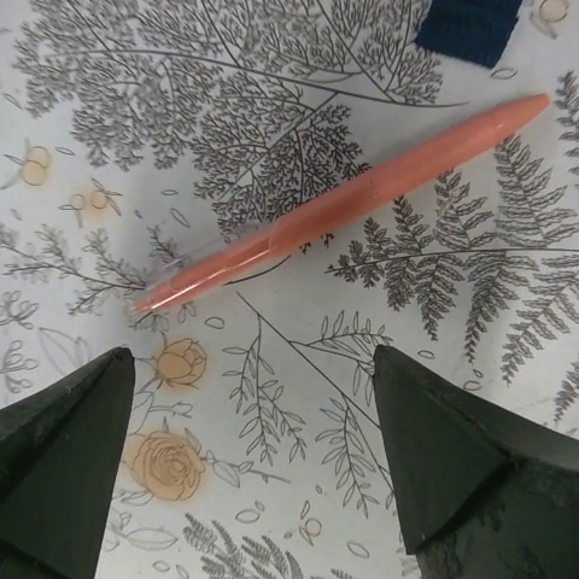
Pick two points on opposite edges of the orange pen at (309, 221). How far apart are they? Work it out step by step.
True span ≈ 14.8 cm
Endpoints: (135, 311), (548, 98)
Span in the image = √((548 − 135)² + (311 − 98)²) = 465 px
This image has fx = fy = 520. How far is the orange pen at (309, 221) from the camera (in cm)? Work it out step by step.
Distance from the camera = focal length × true span / span in the image = 520 × 14.8 / 465 = 16.6 cm
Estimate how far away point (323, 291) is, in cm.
17.3
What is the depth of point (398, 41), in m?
0.161
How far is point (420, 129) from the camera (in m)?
0.162
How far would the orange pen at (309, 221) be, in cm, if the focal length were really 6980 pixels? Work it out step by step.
Distance from the camera = focal length × true span / span in the image = 6980 × 14.8 / 465 = 222.2 cm
